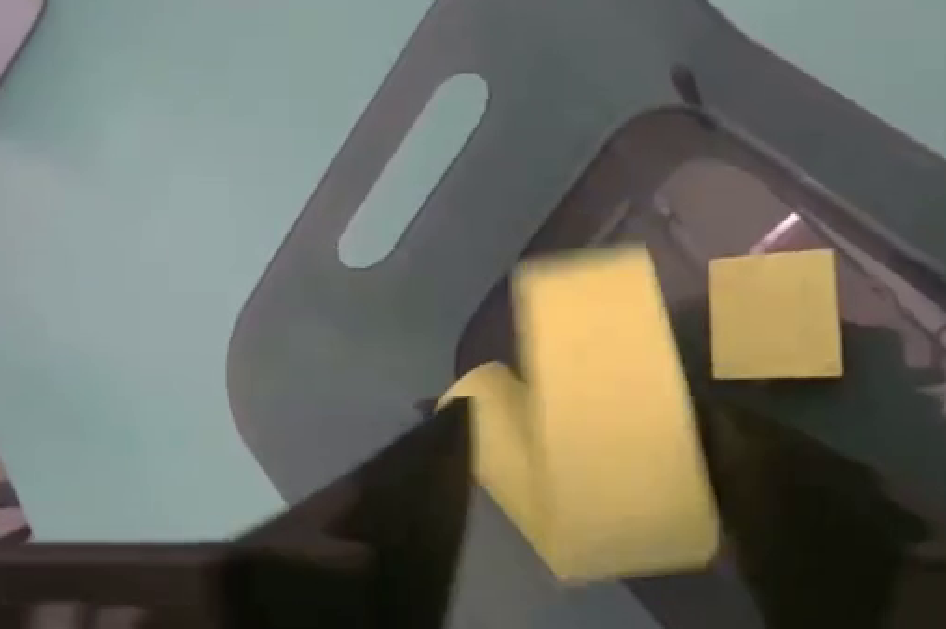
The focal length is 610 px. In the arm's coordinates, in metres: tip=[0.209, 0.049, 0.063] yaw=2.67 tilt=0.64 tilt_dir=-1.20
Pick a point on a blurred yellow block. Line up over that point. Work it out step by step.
Blurred yellow block: at (611, 417)
Going straight down, the gripper lands at: (587, 419)
Error right in the picture ≈ 0.006 m
Error up in the picture ≈ 0.002 m
Picture right, in the arm's axes = (cos(yaw), sin(yaw)) = (cos(2.67), sin(2.67)) = (-0.891, 0.454)
Picture up, in the arm's axes = (-sin(yaw), cos(yaw)) = (-0.454, -0.891)
Move = error right · picture right + error up · picture up = 0.006 · (-0.891, 0.454) + 0.002 · (-0.454, -0.891) = (-0.006, 0.001) m
Target = tip + move = (0.209, 0.049) + (-0.006, 0.001) = (0.203, 0.050) m
Length of the move = √((-0.006)² + 0.001²) = 0.006 m
Lined up before the move (within 0.02 m)? 0.006 < 0.02, so yes
